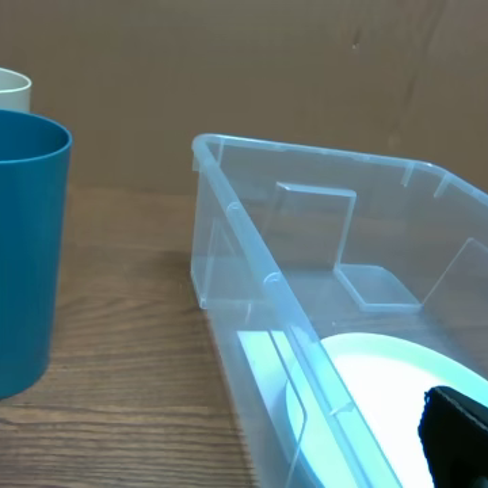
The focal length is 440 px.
<question>Quick one: in the image, is the blue cup @ 10,194 right of the container @ 353,244 or left of it?</question>
<answer>Left</answer>
<question>To place the blue cup @ 10,194 at the white plate @ 389,368, which direction across the image would it travel, left or right?</question>
<answer>Right</answer>
<question>To get to the white plate @ 389,368, which way along the depth axis does the blue cup @ 10,194 move, closer to the camera or farther from it?</question>
<answer>Farther</answer>
<question>Answer farther or closer: relative to the camera, which way must the white plate @ 389,368 move to reach the container @ 353,244?</question>
<answer>Farther</answer>
<question>Is the blue cup @ 10,194 down or up from the white plate @ 389,368 as it appears in the image?</question>
<answer>Up</answer>
